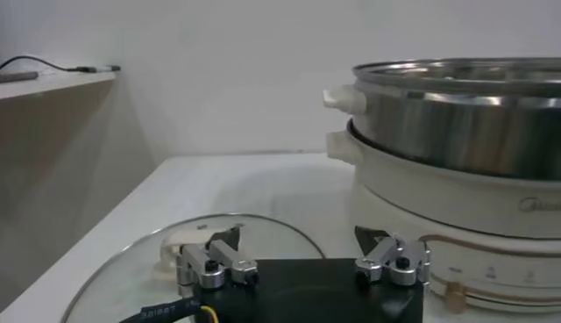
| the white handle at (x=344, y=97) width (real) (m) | 0.05 |
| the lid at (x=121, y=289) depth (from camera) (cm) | 33 |
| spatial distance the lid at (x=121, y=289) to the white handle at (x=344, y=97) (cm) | 33 |
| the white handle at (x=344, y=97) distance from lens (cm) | 32 |
